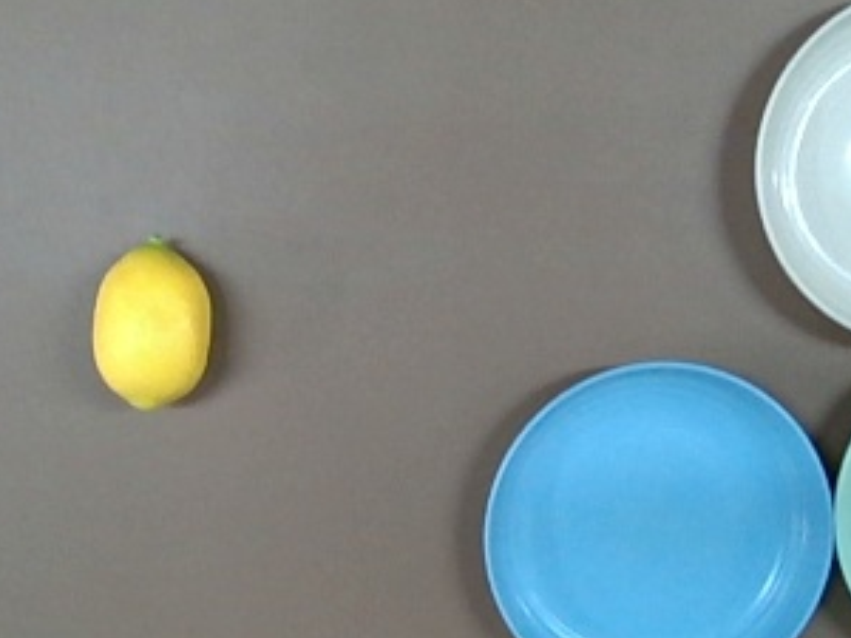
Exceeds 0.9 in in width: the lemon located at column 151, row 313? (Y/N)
Y.
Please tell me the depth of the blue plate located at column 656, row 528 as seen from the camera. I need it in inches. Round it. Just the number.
25
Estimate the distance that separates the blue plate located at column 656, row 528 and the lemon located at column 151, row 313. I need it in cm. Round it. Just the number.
31
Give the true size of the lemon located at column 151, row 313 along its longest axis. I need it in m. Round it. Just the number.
0.09
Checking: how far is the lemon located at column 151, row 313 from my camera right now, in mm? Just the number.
564
